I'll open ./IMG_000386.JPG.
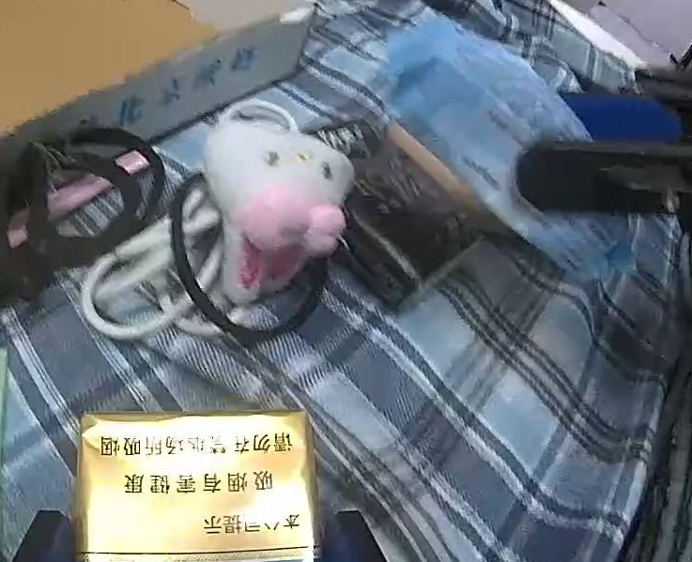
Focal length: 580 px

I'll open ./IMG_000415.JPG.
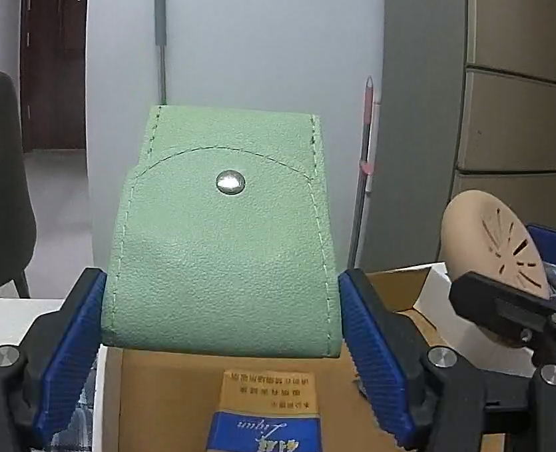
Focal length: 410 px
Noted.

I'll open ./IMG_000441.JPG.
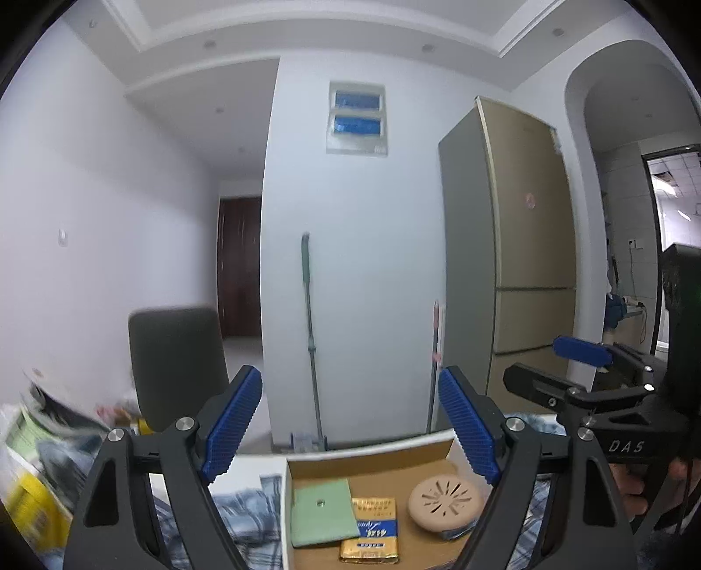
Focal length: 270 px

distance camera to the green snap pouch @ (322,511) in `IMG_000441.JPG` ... 226 millimetres
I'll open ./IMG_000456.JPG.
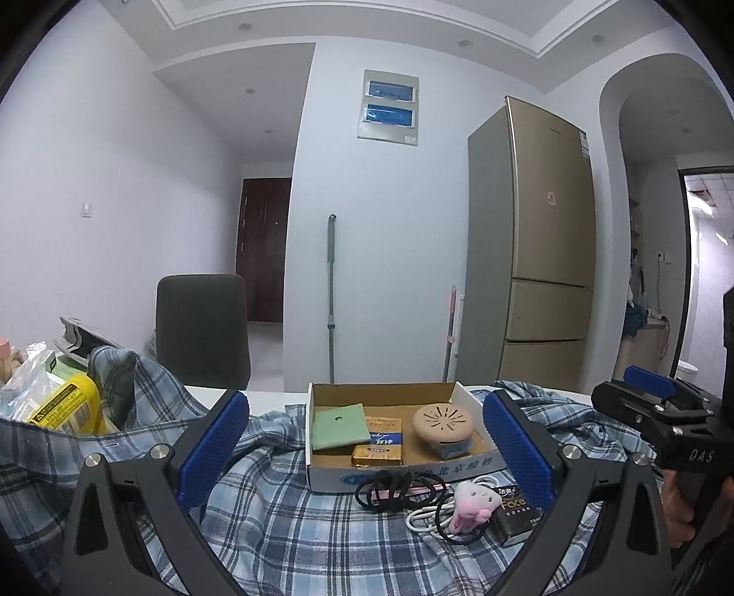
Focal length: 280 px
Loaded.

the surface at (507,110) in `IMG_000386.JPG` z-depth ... 133 millimetres
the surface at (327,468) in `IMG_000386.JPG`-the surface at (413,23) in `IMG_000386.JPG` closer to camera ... the surface at (327,468) in `IMG_000386.JPG`
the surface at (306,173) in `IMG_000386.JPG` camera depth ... 154 millimetres
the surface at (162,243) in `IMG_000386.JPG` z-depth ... 161 millimetres
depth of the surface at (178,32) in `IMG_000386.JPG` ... 254 millimetres
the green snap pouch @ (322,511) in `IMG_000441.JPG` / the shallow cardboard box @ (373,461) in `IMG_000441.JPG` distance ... 104 millimetres
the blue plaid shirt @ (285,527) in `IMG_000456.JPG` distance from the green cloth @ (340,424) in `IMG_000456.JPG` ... 165 millimetres
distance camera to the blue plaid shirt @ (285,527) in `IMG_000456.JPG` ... 188 millimetres
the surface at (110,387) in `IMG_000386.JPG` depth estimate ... 143 millimetres
